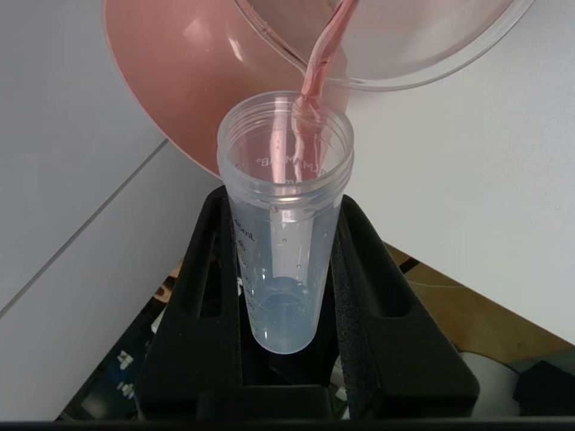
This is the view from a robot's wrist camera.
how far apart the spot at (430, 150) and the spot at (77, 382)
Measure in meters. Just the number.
0.621

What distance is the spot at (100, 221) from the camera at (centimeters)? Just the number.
39.9

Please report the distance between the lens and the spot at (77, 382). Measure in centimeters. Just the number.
58.7

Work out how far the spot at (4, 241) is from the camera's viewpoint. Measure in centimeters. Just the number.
29.3

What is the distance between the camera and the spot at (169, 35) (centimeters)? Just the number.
24.2

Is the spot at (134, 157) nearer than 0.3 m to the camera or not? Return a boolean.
False

